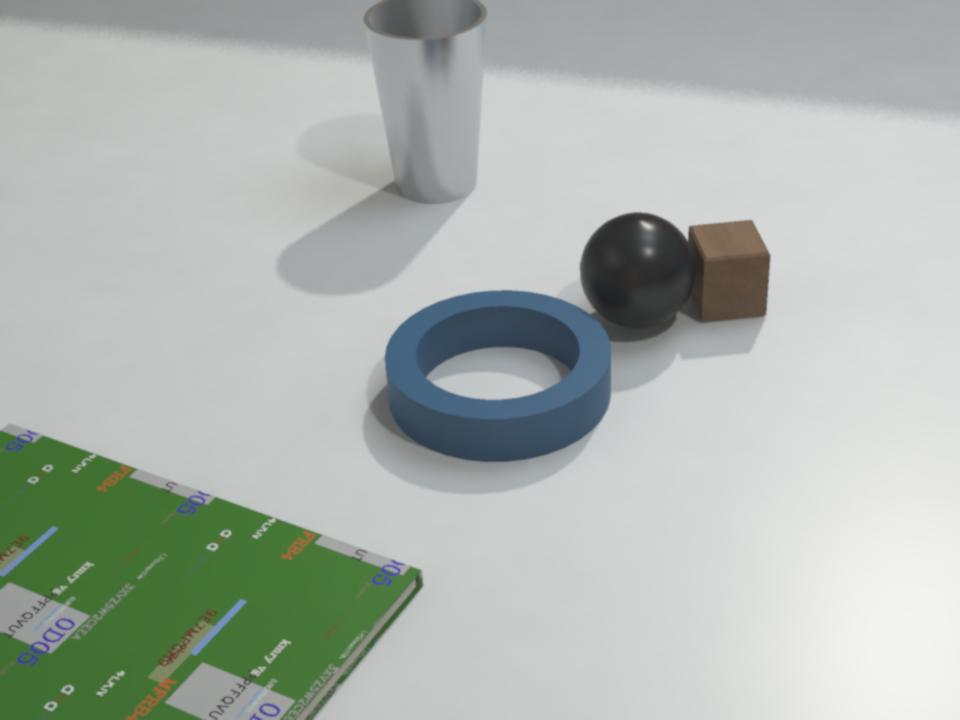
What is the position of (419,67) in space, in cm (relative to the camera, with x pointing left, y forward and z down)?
(3.2, 84.1, -15.5)

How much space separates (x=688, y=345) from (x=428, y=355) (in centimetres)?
12.7

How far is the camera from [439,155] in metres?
0.877

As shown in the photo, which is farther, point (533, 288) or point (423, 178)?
point (423, 178)

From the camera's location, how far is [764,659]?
59.8cm

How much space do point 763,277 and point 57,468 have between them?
1.132 feet

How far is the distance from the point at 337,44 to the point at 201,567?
53.9cm

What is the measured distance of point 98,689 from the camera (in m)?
0.587

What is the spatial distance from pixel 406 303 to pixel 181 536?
0.206m

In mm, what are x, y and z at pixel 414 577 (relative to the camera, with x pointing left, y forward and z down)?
(26, 630, 86)

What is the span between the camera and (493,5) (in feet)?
3.713

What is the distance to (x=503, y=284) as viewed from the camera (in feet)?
2.705

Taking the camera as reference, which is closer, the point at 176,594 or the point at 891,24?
the point at 176,594

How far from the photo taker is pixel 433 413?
699 mm

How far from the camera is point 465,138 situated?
0.878m

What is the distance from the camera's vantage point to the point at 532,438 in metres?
0.698

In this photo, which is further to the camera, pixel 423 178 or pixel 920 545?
pixel 423 178
